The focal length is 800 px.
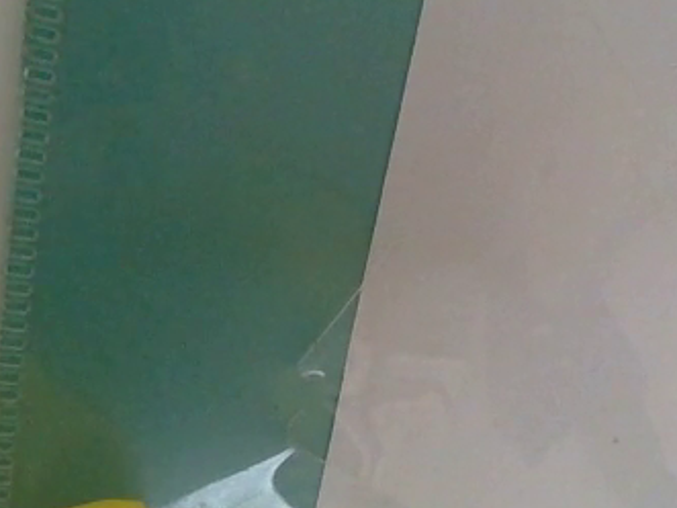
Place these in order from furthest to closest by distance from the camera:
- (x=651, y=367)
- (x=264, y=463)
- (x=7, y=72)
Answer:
(x=651, y=367)
(x=264, y=463)
(x=7, y=72)

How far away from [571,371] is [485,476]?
0.071 feet

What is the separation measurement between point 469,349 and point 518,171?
2.7cm

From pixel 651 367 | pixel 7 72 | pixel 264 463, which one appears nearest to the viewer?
pixel 7 72

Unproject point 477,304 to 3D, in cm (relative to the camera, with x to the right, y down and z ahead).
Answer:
(2.0, 0.7, 11.4)

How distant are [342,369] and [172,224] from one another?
3.0 cm

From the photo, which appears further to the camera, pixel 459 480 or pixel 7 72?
pixel 459 480

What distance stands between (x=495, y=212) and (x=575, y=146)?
15mm

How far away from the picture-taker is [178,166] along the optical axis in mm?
94

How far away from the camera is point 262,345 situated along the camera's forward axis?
0.341 feet

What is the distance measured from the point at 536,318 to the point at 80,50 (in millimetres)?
72

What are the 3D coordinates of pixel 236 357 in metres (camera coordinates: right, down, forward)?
(-0.013, 0.013, 0.103)

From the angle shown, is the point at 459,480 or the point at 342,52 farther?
the point at 459,480

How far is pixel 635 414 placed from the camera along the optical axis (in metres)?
0.134

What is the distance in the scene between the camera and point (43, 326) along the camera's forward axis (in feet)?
0.307

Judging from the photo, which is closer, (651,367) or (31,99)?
(31,99)

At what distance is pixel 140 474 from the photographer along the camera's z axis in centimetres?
10.3

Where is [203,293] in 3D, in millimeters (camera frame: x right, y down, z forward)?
(-16, 5, 99)

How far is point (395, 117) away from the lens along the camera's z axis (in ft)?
0.333

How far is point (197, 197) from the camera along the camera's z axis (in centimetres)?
9.5

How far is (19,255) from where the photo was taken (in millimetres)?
91

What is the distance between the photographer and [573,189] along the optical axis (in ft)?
0.376
